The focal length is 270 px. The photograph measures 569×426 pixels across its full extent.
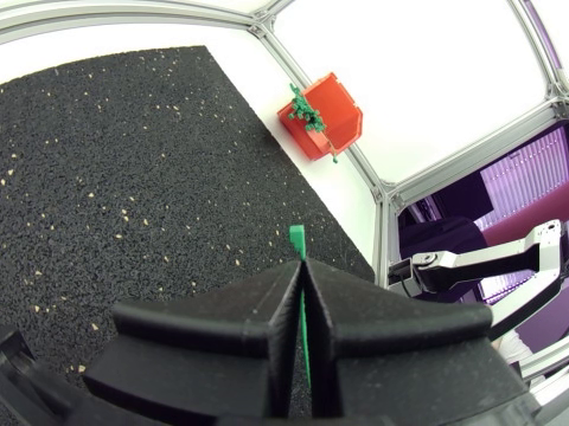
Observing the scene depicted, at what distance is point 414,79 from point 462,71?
161 mm

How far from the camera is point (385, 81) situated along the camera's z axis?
2.238 ft

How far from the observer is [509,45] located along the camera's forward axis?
465 mm

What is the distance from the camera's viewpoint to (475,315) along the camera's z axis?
0.036 metres

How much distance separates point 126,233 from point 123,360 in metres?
0.203

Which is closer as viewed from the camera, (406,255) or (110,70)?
(110,70)

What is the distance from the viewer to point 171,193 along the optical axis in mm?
259

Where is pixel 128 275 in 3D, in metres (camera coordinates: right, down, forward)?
(-0.129, 0.053, 0.192)

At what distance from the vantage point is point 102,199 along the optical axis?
0.196 m

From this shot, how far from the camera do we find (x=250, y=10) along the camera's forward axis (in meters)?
0.604

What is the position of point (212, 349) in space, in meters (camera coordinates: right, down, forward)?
(-0.012, 0.022, 0.038)

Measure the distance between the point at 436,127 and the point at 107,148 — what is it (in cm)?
82.8

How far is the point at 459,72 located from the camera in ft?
1.918

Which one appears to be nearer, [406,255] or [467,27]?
[467,27]

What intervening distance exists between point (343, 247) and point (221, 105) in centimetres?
32.9

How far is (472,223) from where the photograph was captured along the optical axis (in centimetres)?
93.0

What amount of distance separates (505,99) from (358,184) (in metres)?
0.564

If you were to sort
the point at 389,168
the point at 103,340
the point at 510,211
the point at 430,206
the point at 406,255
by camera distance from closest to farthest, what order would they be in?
the point at 103,340 → the point at 389,168 → the point at 406,255 → the point at 430,206 → the point at 510,211

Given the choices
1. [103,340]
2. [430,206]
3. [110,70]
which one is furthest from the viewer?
[430,206]

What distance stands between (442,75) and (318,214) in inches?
22.88

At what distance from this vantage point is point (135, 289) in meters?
0.191

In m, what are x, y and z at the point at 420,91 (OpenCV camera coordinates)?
(0.399, -0.355, 0.663)

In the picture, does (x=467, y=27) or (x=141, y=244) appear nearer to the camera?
(x=141, y=244)
